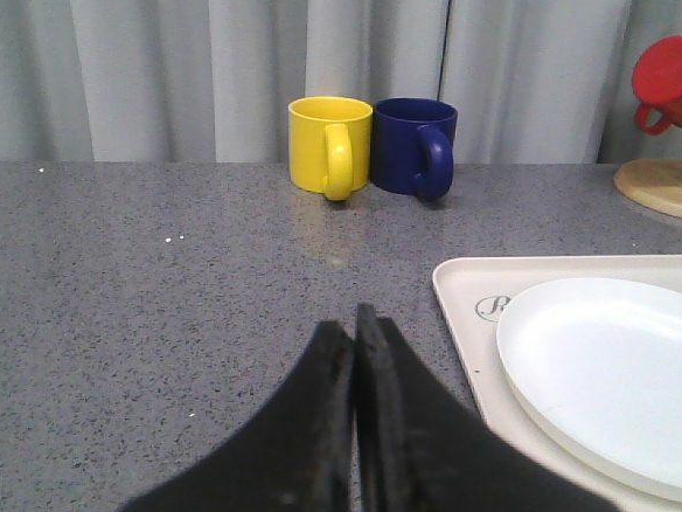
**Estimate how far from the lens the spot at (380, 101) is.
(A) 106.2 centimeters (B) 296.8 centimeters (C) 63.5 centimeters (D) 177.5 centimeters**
C

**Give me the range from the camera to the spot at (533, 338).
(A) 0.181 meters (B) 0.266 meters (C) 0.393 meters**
C

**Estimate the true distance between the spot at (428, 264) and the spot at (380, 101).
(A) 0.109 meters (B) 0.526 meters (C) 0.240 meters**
C

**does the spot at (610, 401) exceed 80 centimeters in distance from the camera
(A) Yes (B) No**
B

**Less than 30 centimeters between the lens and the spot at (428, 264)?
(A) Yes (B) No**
B

